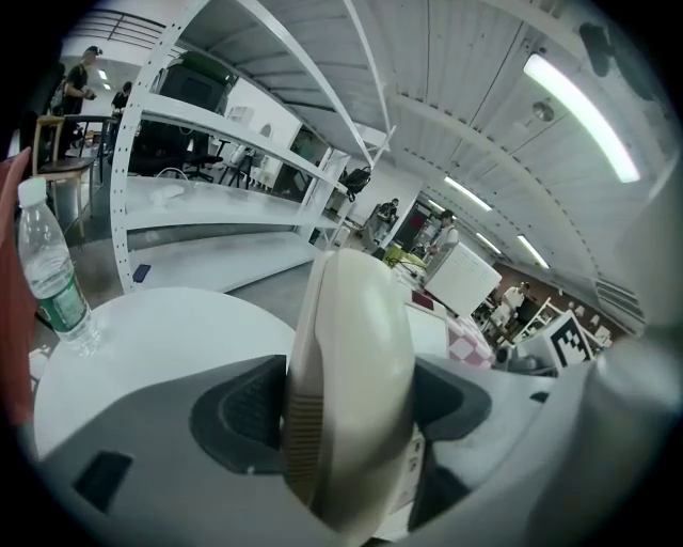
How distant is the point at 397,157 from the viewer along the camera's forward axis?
12.669 ft

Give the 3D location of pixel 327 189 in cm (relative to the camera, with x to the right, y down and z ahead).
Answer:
(-22.3, -115.2, 200.7)

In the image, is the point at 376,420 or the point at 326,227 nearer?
the point at 376,420

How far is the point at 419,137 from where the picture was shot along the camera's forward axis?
2.522 metres

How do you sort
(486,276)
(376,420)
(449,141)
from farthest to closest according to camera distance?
(449,141)
(486,276)
(376,420)

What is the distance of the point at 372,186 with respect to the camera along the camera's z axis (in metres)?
4.835

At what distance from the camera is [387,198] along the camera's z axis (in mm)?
4807

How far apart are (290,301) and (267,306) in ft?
0.722

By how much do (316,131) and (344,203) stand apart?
156.72 inches

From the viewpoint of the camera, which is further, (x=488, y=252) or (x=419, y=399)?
(x=488, y=252)

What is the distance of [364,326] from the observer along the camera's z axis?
0.198ft

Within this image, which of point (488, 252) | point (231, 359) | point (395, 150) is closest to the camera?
point (231, 359)

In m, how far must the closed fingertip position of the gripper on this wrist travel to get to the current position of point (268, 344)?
0.236

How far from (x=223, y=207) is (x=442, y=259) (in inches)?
42.65

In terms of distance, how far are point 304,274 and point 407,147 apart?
3.993 m

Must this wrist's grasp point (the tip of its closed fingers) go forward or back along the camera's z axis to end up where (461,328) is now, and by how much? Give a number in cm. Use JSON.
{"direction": "forward", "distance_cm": 46.9}

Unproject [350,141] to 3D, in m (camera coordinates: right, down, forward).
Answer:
(0.062, -1.197, 1.196)

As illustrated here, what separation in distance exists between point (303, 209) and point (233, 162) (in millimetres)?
1282

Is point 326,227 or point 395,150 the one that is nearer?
point 326,227

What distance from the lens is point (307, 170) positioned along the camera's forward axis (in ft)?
2.956

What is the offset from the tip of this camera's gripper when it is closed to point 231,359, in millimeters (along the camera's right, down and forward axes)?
(-193, 85, 105)

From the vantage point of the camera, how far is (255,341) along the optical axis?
0.265 meters

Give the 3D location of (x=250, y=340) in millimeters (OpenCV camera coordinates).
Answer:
(-173, 121, 262)

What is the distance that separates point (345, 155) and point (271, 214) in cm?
142.5

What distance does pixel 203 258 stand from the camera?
932 millimetres

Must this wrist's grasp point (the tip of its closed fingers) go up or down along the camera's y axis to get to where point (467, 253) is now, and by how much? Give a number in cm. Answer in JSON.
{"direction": "up", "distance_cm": 14.5}

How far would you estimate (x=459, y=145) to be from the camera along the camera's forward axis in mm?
2017
